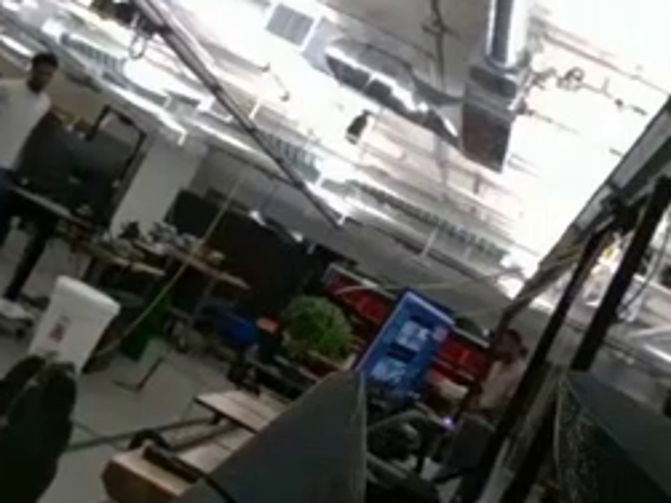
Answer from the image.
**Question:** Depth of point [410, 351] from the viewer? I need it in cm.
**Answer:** 340.9

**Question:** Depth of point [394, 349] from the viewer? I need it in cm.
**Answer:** 336.7

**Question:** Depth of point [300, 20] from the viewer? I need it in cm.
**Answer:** 580.3

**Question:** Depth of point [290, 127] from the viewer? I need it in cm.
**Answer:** 595.0

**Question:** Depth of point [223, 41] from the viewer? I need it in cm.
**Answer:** 596.0

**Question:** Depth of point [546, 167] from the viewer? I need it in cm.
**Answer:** 572.0

